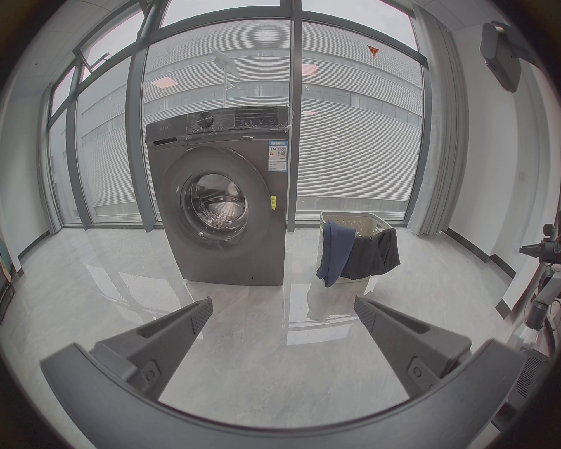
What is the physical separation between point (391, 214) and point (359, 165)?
76.5cm

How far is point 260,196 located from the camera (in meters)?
0.569

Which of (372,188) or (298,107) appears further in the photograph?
(372,188)

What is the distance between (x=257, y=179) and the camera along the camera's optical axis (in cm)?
53.8

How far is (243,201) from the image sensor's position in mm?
594

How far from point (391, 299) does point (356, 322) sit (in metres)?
0.290

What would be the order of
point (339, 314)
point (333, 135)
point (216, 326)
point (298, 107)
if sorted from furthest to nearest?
point (333, 135) → point (298, 107) → point (339, 314) → point (216, 326)

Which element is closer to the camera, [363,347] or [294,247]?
[363,347]

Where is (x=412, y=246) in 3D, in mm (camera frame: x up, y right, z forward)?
(-209, 1248, 1147)

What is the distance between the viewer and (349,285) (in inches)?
31.56

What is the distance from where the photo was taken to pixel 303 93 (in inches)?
39.77

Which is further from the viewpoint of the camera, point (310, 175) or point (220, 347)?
point (310, 175)

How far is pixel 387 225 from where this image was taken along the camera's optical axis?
29.23 inches

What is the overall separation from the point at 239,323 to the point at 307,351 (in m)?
0.315

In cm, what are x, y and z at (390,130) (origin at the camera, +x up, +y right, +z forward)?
(92.9, 108.6, 114.6)

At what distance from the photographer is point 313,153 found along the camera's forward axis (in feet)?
4.058

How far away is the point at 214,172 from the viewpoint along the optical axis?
0.534 m

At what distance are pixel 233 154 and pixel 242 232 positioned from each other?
0.319m

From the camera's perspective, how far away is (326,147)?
48.08 inches

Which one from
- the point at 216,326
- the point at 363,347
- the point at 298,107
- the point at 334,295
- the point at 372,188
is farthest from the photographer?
the point at 372,188

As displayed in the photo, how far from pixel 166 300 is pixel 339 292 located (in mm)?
937

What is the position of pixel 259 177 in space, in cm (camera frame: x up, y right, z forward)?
(17.1, -7.6, 53.4)

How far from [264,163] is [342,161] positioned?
3.433ft
